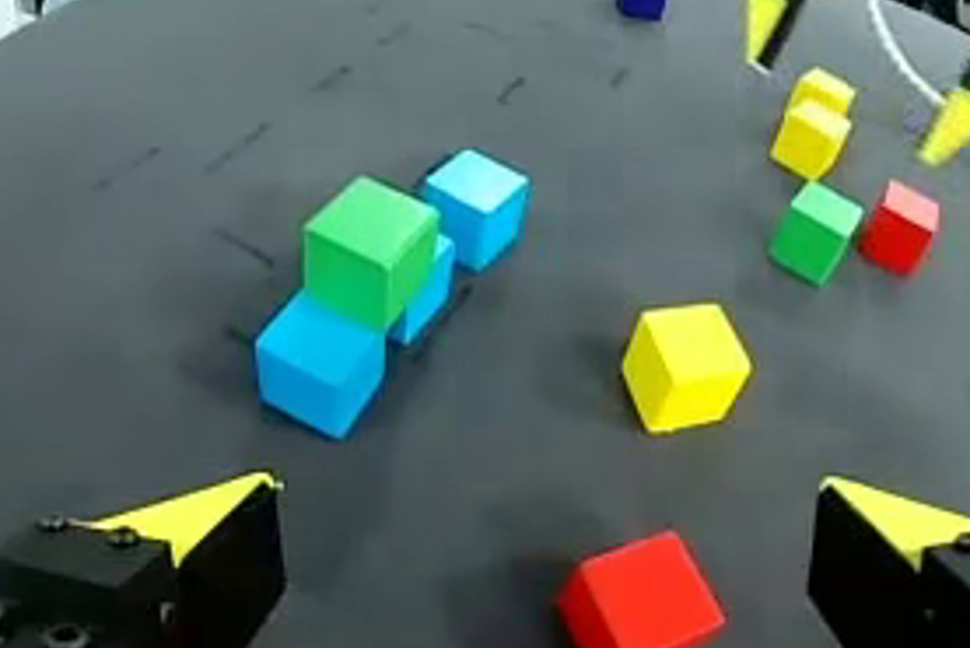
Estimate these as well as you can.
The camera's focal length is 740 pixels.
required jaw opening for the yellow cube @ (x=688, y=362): 4.2 cm.
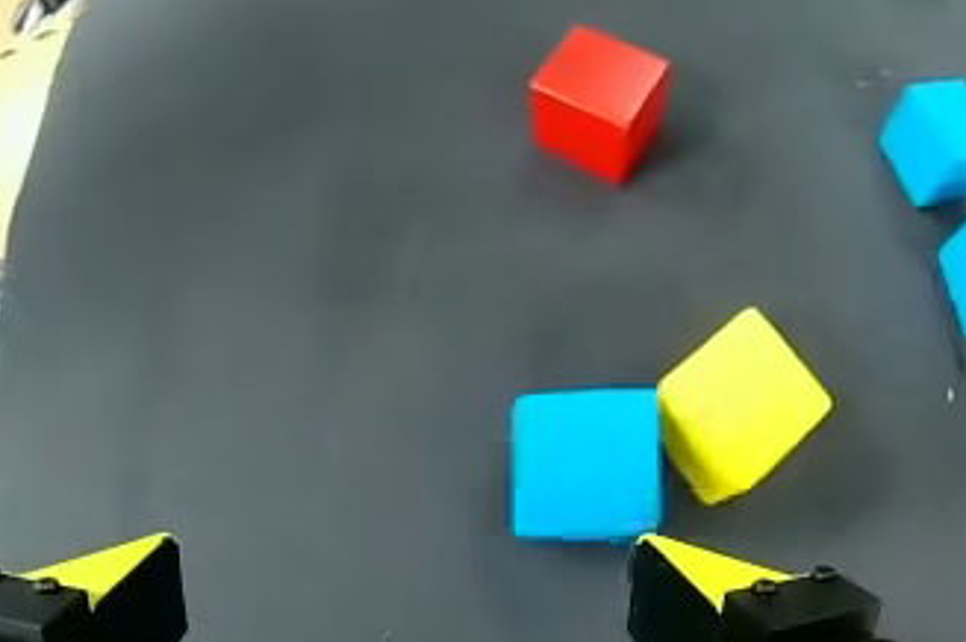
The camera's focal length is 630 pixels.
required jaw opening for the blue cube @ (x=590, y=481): 2.9 cm.
